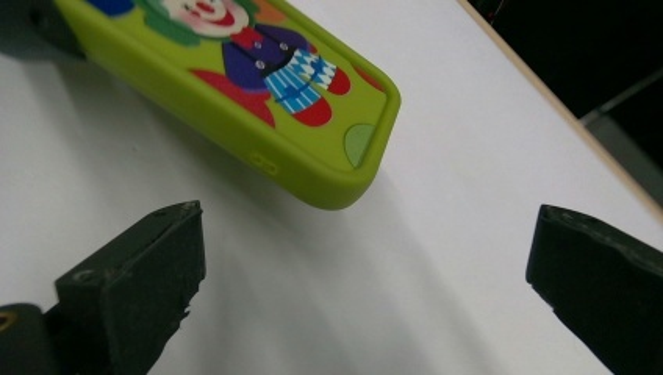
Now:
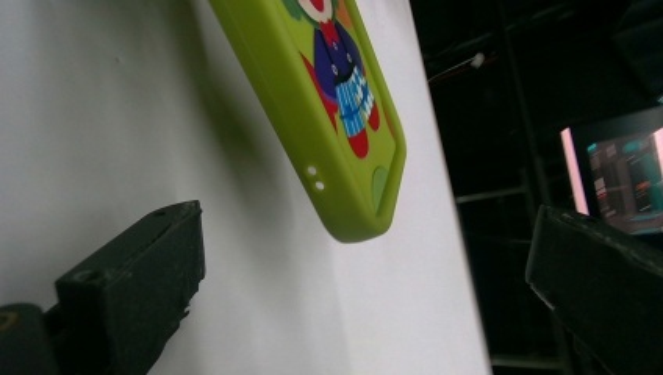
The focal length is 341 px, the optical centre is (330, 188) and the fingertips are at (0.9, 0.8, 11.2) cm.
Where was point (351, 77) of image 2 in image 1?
[290, 61]
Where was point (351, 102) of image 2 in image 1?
[293, 82]
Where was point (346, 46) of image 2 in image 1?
[277, 38]
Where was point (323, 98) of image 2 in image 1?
[241, 94]
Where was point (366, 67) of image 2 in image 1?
[318, 44]
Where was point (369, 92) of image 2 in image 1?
[326, 64]
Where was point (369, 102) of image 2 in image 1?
[328, 72]
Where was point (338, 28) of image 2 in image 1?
[261, 29]
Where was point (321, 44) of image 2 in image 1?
[234, 51]
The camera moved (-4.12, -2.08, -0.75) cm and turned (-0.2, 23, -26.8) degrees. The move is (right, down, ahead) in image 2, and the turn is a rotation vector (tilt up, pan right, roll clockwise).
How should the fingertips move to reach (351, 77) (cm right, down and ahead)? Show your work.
Same point in image 1: (290, 61)
Lens distortion: small
Corrected for the turn = (290, 61) rotated by (0.2, -23, 26.8) degrees = (215, 9)
Shift in x = 215 - 351 = -136 px
Pixels from centre = 215 - 330 = -115 px
Depth = (focal length × move right - pixels from centre × move ahead) / shift = (341 × (-4.12) - (-115) × (-0.75)) / (-136) = (-1404.92 - 86.25) / (-136) = -1491.17 / (-136) = 11.0 cm
Right of the camera = (x - centre x) × depth / focal length = (351 - 330) × 11.0 / 341 = 0.7 cm
Down from the camera = (y - centre y) × depth / focal length = (77 - 188) × 11.0 / 341 = -3.6 cm
Offset = (right, down, depth) - fingertips = (0.7, -3.6, 11.0) - (0.9, 0.8, 11.2) = (-0.2, -4.4, -0.2) cm
Between the fingers? no
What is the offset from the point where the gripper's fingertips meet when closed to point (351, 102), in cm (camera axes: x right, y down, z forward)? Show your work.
Same point in image 1: (293, 82)
Lens distortion: small
Corrected for the turn = (293, 82) rotated by (0.2, -23, 26.8) degrees = (207, 30)
Shift in x = 207 - 351 = -144 px
Pixels from centre = 207 - 330 = -123 px
Depth = (focal length × move right - pixels from centre × move ahead) / shift = (341 × (-4.12) - (-123) × (-0.75)) / (-144) = (-1404.92 - 92.25) / (-144) = -1497.17 / (-144) = 10.4 cm
Right of the camera = (x - centre x) × depth / focal length = (351 - 330) × 10.4 / 341 = 0.6 cm
Down from the camera = (y - centre y) × depth / focal length = (102 - 188) × 10.4 / 341 = -2.6 cm
Offset = (right, down, depth) - fingertips = (0.6, -2.6, 10.4) - (0.9, 0.8, 11.2) = (-0.3, -3.4, -0.8) cm
Between the fingers? no
